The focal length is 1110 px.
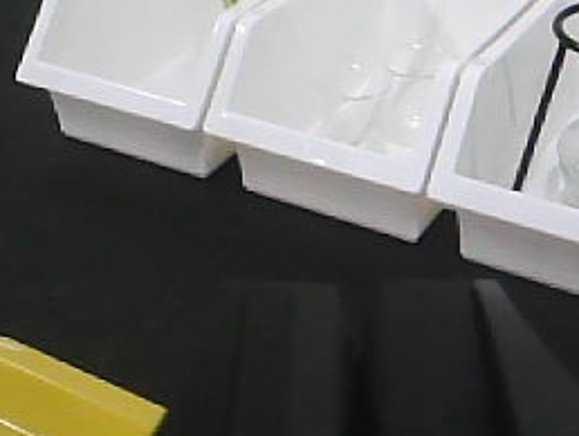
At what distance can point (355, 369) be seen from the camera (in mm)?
99

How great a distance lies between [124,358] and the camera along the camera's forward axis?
2.037 feet

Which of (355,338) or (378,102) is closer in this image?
(355,338)

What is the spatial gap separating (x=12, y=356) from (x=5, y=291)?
0.105m

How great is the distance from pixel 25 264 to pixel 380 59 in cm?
30.6

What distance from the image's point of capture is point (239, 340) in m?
0.103

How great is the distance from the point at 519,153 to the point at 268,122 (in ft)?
0.551

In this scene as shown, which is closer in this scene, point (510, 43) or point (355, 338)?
point (355, 338)

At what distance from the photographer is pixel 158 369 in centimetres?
61.0

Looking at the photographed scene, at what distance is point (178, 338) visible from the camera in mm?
632

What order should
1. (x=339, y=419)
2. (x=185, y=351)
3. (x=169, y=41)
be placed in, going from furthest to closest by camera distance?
(x=169, y=41) → (x=185, y=351) → (x=339, y=419)

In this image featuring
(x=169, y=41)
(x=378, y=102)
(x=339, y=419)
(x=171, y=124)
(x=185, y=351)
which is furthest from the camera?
(x=169, y=41)

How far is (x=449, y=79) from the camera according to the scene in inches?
25.12

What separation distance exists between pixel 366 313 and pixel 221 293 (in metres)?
0.558

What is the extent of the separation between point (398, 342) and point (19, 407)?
1.641 ft

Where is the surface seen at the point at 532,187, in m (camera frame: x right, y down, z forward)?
(0.150, -0.018, 0.683)

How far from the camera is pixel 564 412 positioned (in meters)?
0.092

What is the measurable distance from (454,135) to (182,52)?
34.2 centimetres

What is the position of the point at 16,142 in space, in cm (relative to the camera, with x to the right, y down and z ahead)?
(-19.6, -5.5, 82.0)

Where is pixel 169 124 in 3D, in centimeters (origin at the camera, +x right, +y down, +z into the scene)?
(-7.7, -6.0, 71.8)

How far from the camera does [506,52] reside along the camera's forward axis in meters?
0.654

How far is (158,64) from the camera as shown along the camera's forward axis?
88.7 cm

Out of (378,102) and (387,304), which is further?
(378,102)
